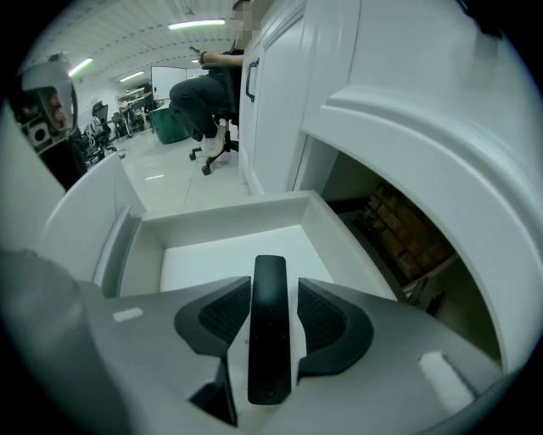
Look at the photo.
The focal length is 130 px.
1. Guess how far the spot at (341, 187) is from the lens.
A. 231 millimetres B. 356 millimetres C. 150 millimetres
A.
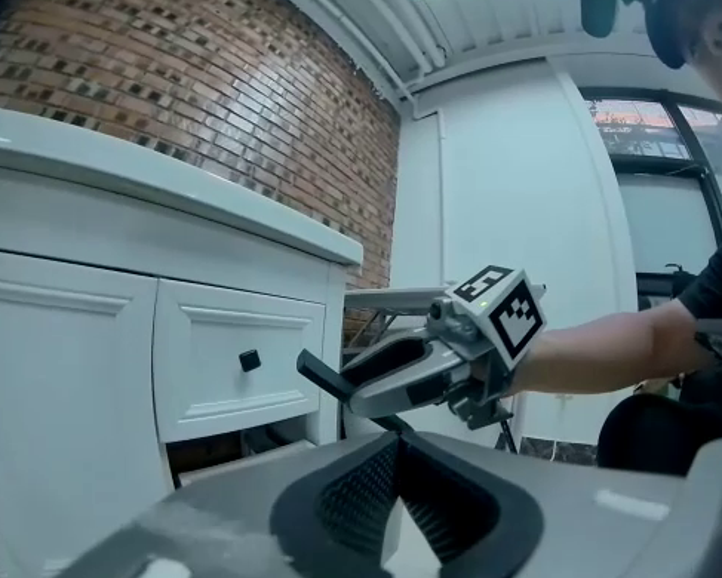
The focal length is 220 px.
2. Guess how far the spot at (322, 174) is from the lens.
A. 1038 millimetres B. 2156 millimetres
A.
